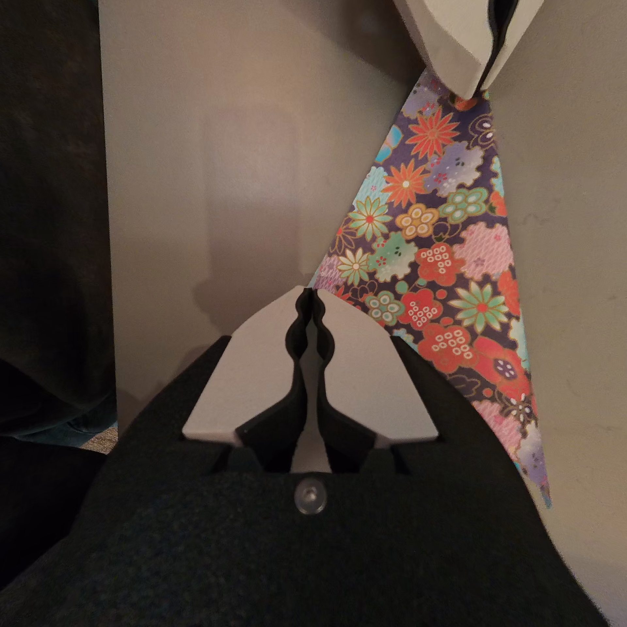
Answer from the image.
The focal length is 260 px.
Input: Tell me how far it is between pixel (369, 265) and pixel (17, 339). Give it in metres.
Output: 0.202 m.
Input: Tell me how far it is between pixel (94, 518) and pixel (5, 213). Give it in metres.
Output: 0.165 m.
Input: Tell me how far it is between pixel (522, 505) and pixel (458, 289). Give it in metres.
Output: 0.072 m.
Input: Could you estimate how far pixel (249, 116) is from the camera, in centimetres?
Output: 13.4 cm.
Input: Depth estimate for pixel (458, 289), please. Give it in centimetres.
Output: 10.3 cm.
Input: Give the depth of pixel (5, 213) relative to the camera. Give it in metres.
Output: 0.131 m.
